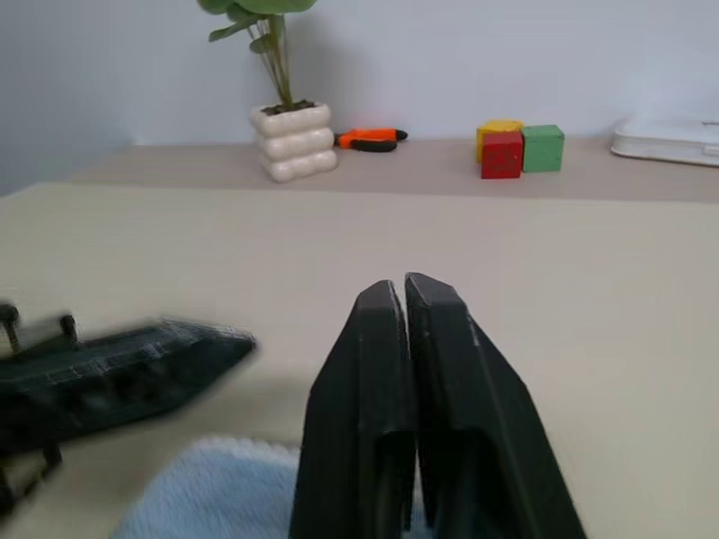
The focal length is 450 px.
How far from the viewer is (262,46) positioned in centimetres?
53.8

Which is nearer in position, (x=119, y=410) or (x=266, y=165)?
(x=119, y=410)

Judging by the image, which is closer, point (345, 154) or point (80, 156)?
point (345, 154)

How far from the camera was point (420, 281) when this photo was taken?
93mm

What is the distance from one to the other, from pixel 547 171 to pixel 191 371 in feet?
1.45

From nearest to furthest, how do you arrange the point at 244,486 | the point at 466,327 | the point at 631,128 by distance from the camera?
the point at 466,327
the point at 244,486
the point at 631,128

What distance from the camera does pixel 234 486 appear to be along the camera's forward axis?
182 millimetres

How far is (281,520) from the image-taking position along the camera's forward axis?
0.17m

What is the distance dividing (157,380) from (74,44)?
87.2 cm

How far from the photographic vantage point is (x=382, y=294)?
0.09 metres

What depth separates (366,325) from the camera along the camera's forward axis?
7.4cm

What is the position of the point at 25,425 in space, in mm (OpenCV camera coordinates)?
(-84, 40, 112)

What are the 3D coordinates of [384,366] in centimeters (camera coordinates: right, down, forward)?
(0.4, 1.4, 6.5)

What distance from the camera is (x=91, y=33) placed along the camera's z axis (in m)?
0.74

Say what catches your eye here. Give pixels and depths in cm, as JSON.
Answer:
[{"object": "towel", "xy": [214, 493], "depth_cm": 18.0}]

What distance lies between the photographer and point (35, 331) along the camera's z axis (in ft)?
0.48

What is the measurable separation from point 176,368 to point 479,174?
1.389ft
